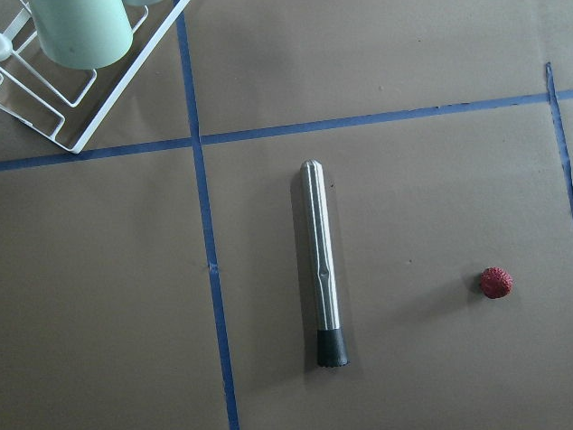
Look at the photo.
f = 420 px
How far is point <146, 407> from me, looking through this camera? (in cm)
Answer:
41.7 cm
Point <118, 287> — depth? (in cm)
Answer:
42.6 cm
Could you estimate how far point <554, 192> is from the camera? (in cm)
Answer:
46.5 cm
